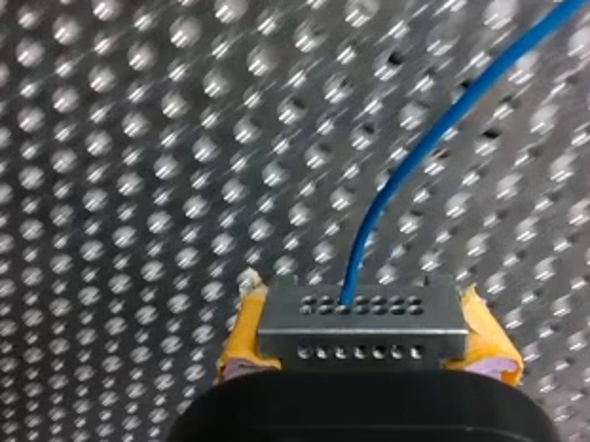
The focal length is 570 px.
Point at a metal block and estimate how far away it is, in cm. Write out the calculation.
Pixel: (401, 331)
Endpoints: (260, 325), (465, 322)
Span in the image = sqrt((465 - 260)^2 + (325 - 322)^2) = 205 px
Physical span ≈ 4.0 cm
Depth = focal length * physical span / span in the image = 570 * 4.0 / 205 = 11.1 cm
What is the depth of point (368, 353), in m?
0.111
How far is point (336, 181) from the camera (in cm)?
22.2
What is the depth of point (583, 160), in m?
0.203
